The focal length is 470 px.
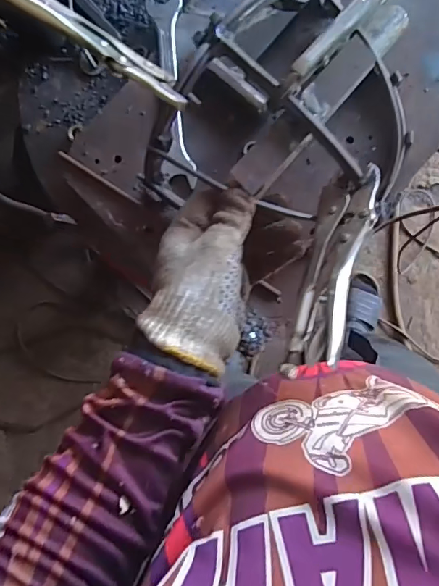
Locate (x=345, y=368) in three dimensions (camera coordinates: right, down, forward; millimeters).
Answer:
(101, 58, 371)

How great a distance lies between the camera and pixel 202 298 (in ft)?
1.078

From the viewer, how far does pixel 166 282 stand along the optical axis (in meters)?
0.340

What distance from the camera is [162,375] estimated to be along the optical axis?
12.61 inches

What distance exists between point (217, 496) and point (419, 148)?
346mm

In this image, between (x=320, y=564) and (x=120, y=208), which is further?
(x=120, y=208)

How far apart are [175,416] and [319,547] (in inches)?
4.74

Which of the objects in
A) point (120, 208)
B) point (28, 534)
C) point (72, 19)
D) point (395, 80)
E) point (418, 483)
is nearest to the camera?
point (418, 483)

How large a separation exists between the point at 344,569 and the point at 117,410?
16.5cm

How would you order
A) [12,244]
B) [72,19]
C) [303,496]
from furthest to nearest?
[12,244] > [72,19] > [303,496]

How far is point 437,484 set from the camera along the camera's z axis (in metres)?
0.241

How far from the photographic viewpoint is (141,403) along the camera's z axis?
0.322 m

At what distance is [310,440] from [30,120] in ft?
1.432

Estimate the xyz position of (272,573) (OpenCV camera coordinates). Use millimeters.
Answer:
(29, 138, 252)

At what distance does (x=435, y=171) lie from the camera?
1211mm

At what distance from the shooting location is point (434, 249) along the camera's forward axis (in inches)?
48.46

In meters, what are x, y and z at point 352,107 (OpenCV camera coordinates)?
(0.131, -0.183, 0.426)

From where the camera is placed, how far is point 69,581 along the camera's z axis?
1.029 feet

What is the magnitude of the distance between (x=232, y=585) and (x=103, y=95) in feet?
1.478

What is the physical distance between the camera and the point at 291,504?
275 mm

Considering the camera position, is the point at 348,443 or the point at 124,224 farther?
the point at 124,224

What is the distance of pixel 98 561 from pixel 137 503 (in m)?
0.036

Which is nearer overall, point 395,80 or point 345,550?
point 345,550
